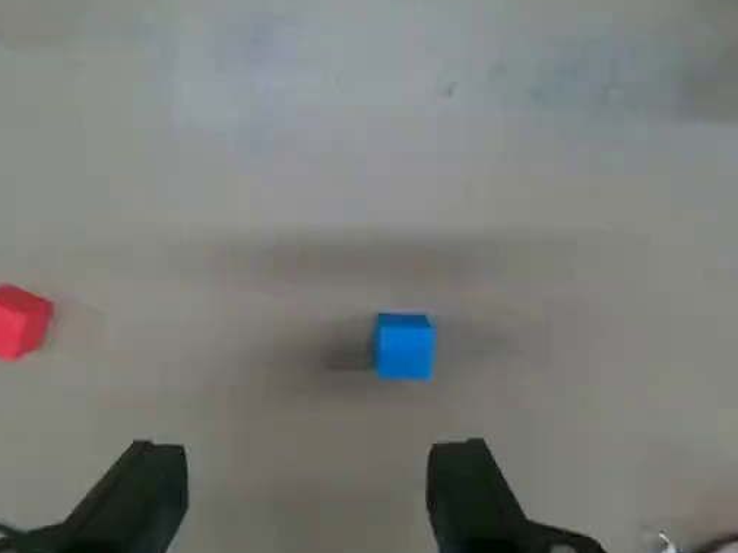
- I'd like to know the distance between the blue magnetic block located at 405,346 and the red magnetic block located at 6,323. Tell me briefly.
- Straight line: 25.7 centimeters.
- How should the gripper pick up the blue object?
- Center the open jaws around it, then close them gently on two opposite sides before lifting.
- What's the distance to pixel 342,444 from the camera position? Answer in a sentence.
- The depth is 42.1 centimeters.
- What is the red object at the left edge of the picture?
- It looks like a plain red block, partly cut off by the edge of the photo.
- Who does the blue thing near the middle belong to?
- Can't tell from the photo.
